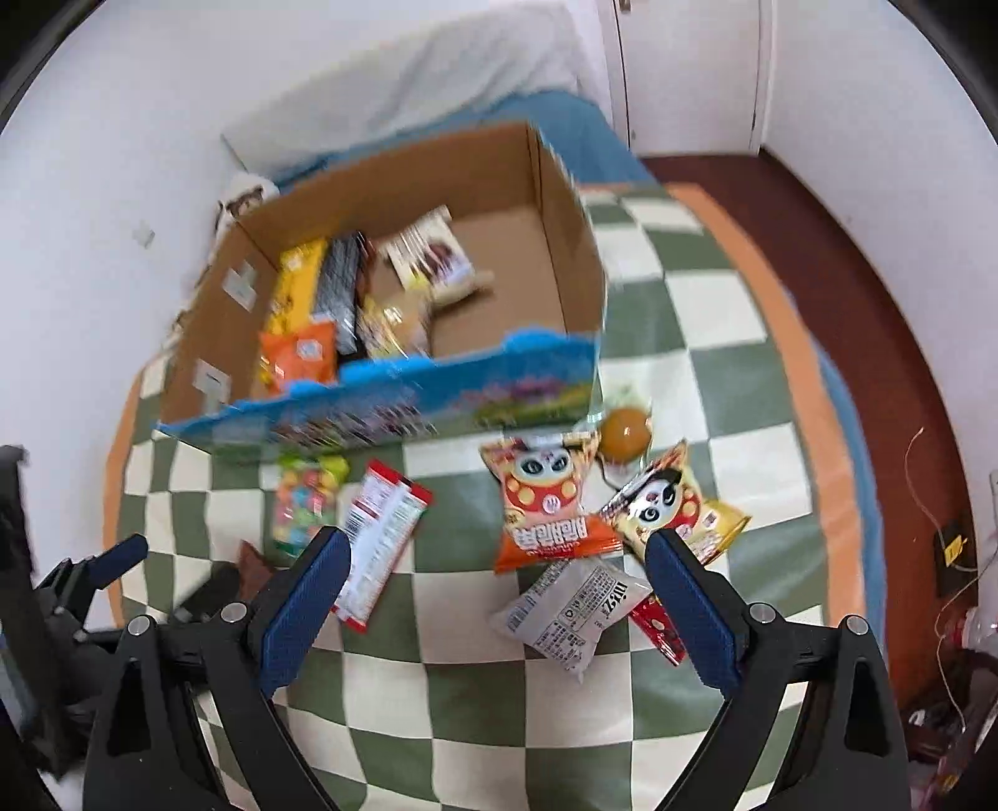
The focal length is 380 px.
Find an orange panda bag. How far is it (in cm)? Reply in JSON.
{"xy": [541, 500], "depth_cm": 26.0}
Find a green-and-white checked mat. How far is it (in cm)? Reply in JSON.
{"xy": [486, 704], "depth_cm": 23.7}
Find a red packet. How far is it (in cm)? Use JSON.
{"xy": [655, 624], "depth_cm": 22.8}
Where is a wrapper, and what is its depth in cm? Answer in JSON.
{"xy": [625, 427], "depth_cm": 26.4}
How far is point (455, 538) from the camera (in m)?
0.278
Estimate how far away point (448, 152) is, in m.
0.290
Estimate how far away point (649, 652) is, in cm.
22.5
